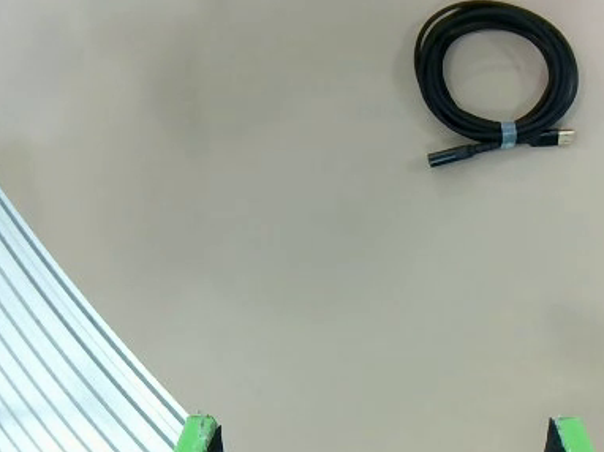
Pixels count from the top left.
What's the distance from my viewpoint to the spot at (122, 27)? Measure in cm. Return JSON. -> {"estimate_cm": 50.1}
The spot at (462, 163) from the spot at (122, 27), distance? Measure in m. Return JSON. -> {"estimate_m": 0.330}
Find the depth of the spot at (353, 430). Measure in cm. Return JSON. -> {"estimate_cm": 41.6}
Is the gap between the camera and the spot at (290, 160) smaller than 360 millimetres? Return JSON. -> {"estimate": false}
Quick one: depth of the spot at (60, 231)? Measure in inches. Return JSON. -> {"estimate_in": 19.2}
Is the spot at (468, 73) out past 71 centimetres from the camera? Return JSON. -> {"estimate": false}
